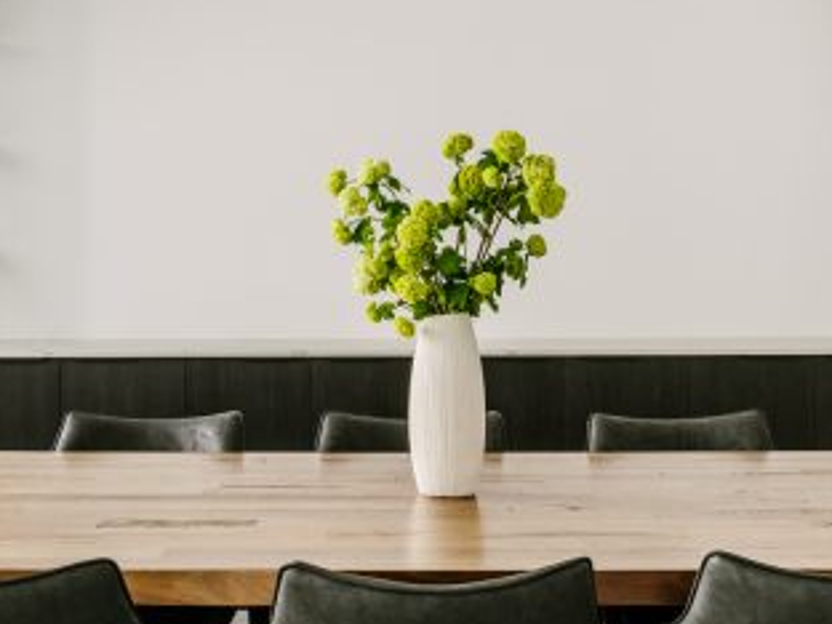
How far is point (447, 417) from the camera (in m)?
2.434
